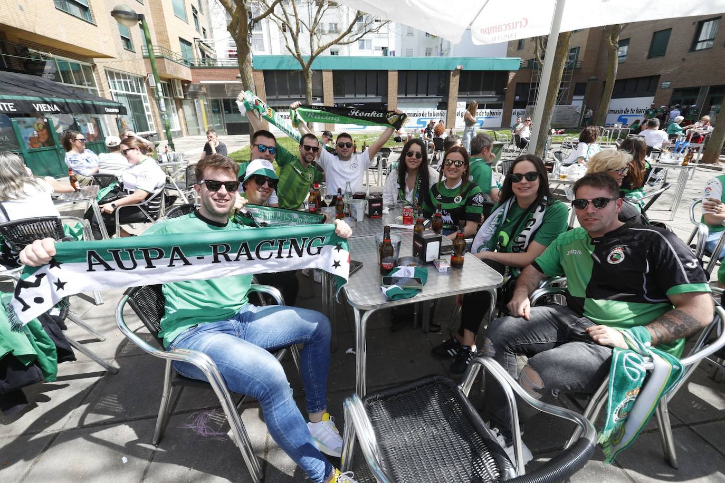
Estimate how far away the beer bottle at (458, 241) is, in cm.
222.9
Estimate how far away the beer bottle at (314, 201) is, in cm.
342.0
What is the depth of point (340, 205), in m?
3.354
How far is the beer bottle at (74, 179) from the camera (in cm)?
524.2
